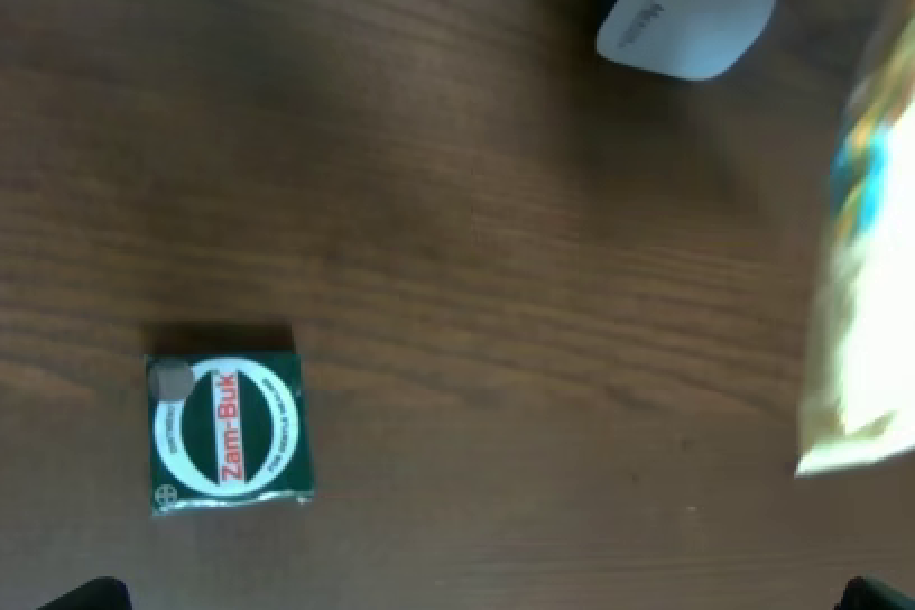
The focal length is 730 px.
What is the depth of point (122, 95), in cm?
32.4
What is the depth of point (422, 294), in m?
0.358
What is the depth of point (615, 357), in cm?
39.0
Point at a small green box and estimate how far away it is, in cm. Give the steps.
Position in the image: (225, 398)
Endpoints: (151, 435), (305, 429)
Size in the image = √((305 - 151)² + (435 - 429)²) = 154 px
Real size ≈ 6.0 cm
Distance = focal length · real size / size in the image = 730 · 6.0 / 154 = 28.4 cm
